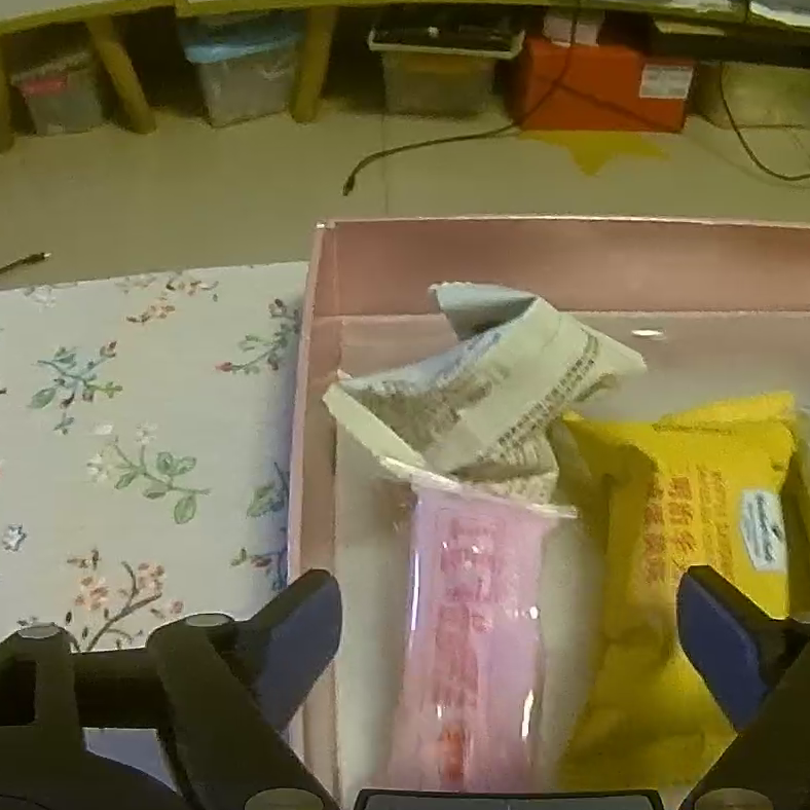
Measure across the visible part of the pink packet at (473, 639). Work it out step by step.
Physical size ≈ 3.1 cm
Edge pixels: (409, 633), (541, 646)
Size in the image = √((541 − 409)² + (646 − 633)²) = 133 px
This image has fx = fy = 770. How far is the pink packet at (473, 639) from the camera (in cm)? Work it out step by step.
Distance = focal length × physical size ÷ size in the image = 770 × 3.1 ÷ 133 = 17.9 cm
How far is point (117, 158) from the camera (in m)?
0.873
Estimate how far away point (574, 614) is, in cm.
20.8
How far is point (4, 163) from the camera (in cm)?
85.4
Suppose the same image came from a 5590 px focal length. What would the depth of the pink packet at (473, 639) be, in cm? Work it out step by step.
Distance = focal length × physical size ÷ size in the image = 5590 × 3.1 ÷ 133 = 130.3 cm
